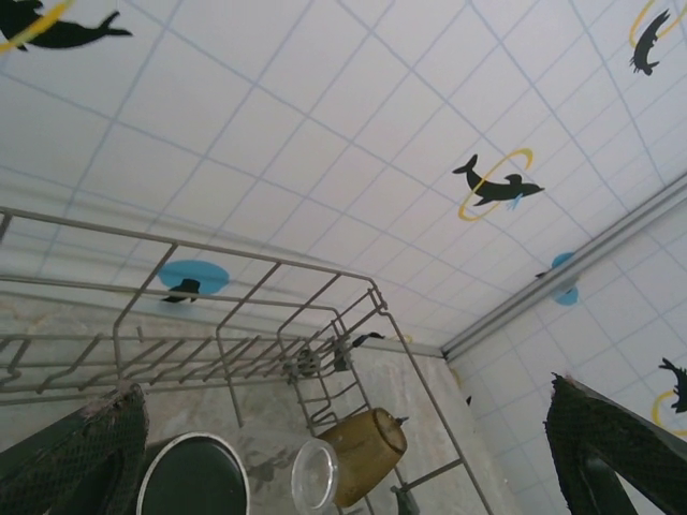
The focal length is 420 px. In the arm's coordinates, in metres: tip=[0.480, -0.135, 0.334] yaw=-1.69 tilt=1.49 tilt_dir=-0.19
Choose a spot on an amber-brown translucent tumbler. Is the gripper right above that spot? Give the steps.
Amber-brown translucent tumbler: pixel (370, 452)
Spot straight below the gripper: below the image
Offset right in the image ≈ 0.204 m
Offset up in the image ≈ 0.165 m
Image right, in the arm's axes = (cos(yaw), sin(yaw)) = (cos(-1.69), sin(-1.69)) = (-0.119, -0.993)
Image up, in the arm's axes = (-sin(yaw), cos(yaw)) = (0.993, -0.119)
Move = offset right × image right + offset up × image up = 0.204 × (-0.119, -0.993) + 0.165 × (0.993, -0.119) = (0.140, -0.222) m
Target = tip + move = (0.480, -0.135) + (0.140, -0.222) = (0.620, -0.357) m
Distance to move = √(0.140² + (-0.222)²) = 0.262 m
Lined up (within 0.02 m)? 0.262 ≥ 0.02, so no
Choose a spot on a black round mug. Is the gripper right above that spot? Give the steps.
Black round mug: pixel (194, 481)
Spot straight below the gripper: below the image
Offset right in the image ≈ 0.040 m
Offset up in the image ≈ 0.073 m
Image right, in the arm's axes = (cos(yaw), sin(yaw)) = (cos(-1.69), sin(-1.69)) = (-0.119, -0.993)
Image up, in the arm's axes = (-sin(yaw), cos(yaw)) = (0.993, -0.119)
Move = offset right × image right + offset up × image up = 0.040 × (-0.119, -0.993) + 0.073 × (0.993, -0.119) = (0.068, -0.048) m
Target = tip + move = (0.480, -0.135) + (0.068, -0.048) = (0.548, -0.183) m
Distance to move = √(0.068² + (-0.048)²) = 0.083 m
Lined up (within 0.02 m)? 0.083 ≥ 0.02, so no
